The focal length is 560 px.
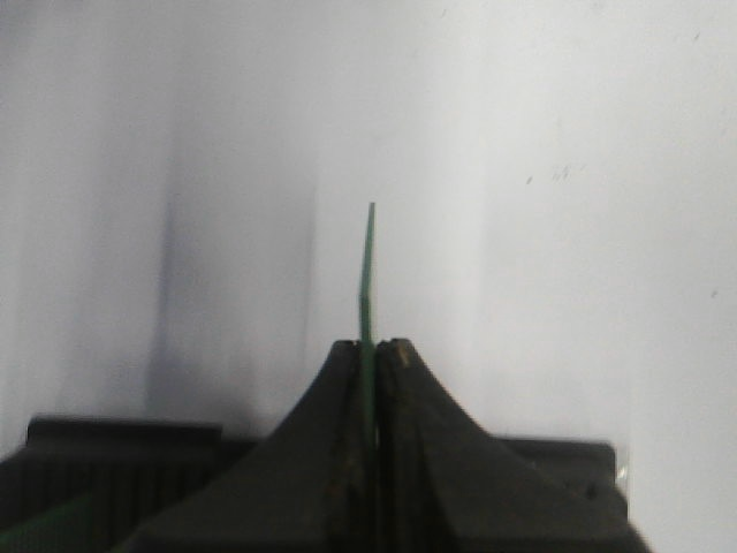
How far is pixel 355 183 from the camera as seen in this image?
0.900 ft

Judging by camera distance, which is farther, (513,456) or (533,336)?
(533,336)

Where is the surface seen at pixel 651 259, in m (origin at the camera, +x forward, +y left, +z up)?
(0.261, -0.129, -0.004)

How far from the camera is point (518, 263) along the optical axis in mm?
265

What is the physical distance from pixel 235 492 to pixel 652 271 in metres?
0.24

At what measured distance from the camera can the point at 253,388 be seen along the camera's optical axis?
0.27 metres

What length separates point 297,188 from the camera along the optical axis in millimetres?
276

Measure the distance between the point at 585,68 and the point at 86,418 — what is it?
0.952ft

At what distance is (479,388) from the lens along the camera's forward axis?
26.0cm

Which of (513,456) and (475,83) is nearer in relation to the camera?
(513,456)

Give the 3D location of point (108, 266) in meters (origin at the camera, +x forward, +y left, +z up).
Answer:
(0.278, 0.128, -0.008)

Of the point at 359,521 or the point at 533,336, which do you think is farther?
the point at 533,336

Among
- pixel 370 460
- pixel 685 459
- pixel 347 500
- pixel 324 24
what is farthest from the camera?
pixel 324 24

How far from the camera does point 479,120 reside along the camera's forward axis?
273 millimetres

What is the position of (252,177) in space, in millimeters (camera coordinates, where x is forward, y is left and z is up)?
(278, 57, 36)

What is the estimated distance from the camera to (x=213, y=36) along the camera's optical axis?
11.29 inches

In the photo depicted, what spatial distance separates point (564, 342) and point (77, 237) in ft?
0.79

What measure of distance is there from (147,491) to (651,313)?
23.0cm

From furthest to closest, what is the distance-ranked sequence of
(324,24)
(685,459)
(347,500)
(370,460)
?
(324,24)
(685,459)
(370,460)
(347,500)

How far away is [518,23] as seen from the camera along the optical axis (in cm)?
27.6

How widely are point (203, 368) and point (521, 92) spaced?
20.1 centimetres

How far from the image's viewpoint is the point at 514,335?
0.26 m

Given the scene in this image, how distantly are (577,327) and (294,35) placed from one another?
19.7cm
